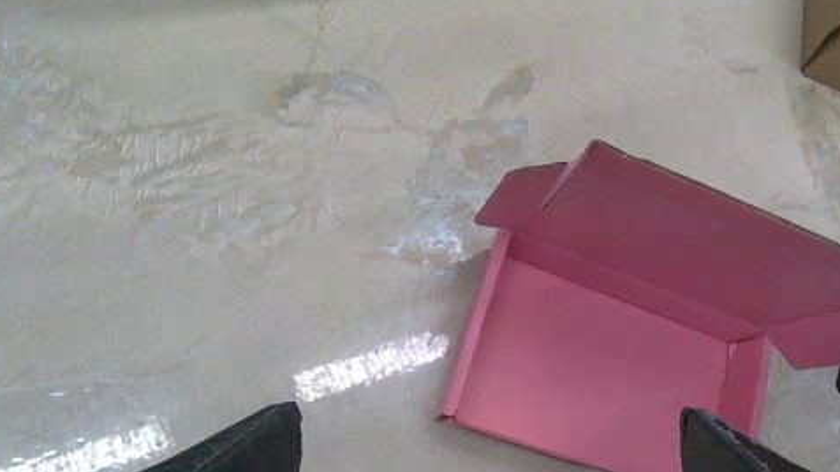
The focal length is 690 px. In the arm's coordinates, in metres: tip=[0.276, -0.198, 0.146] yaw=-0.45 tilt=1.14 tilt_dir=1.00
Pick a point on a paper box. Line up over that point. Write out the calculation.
Paper box: at (641, 293)
Going straight down, the gripper lands at: (413, 461)
Error right in the image ~ 0.094 m
Error up in the image ~ 0.072 m
Image right, in the arm's axes = (cos(yaw), sin(yaw)) = (cos(-0.45), sin(-0.45)) = (0.900, -0.435)
Image up, in the arm's axes = (-sin(yaw), cos(yaw)) = (0.435, 0.900)
Move = error right * image right + error up * image up = 0.094 * (0.900, -0.435) + 0.072 * (0.435, 0.900) = (0.116, 0.024) m
Goal = tip + move = (0.276, -0.198) + (0.116, 0.024) = (0.392, -0.174) m
Distance to move = sqrt(0.116**2 + 0.024**2) = 0.118 m
Lined up to begin with (within 0.02 m)? 0.118 >= 0.02, so no
